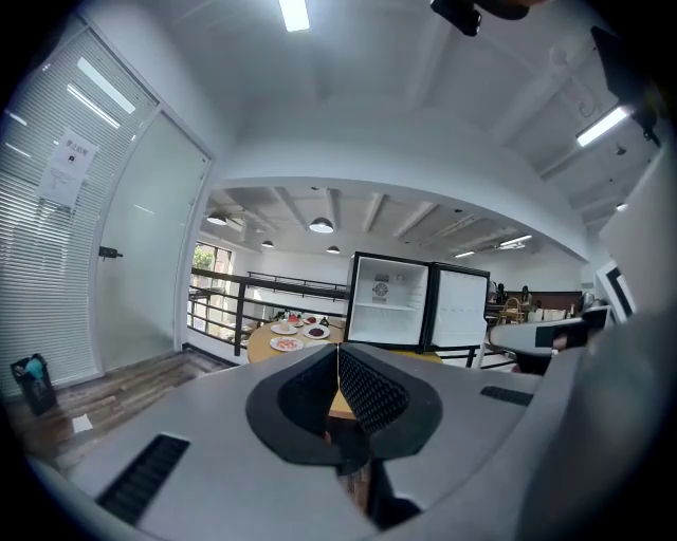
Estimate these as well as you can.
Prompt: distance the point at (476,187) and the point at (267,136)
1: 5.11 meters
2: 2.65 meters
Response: 2: 2.65 meters

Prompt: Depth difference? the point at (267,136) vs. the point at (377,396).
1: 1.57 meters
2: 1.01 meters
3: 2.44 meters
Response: 1: 1.57 meters

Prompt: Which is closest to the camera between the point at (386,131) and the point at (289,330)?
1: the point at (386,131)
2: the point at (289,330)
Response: 2: the point at (289,330)

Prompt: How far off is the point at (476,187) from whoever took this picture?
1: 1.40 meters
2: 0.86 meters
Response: 1: 1.40 meters

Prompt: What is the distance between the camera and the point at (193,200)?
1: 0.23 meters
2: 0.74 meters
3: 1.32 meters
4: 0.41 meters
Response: 3: 1.32 meters

